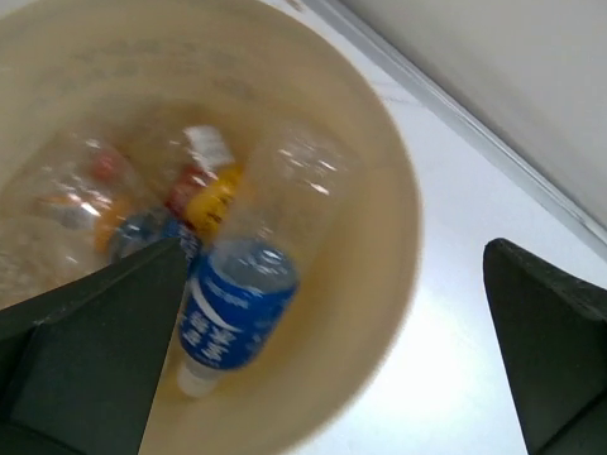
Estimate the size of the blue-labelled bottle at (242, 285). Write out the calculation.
Physical size ≈ 17.8 cm
Edges: (189, 395), (318, 134)
Size in pixels = sqrt((318 - 189)^2 + (395 - 134)^2) = 291 px
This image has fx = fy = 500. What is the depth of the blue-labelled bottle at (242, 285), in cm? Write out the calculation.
Distance from the camera = focal length * physical size / size in pixels = 500 * 17.8 / 291 = 30.6 cm
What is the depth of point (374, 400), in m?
0.477
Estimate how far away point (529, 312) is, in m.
0.112
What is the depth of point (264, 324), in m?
0.300
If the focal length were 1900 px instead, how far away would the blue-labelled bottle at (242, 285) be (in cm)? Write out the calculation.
Distance from the camera = focal length * physical size / size in pixels = 1900 * 17.8 / 291 = 116.2 cm
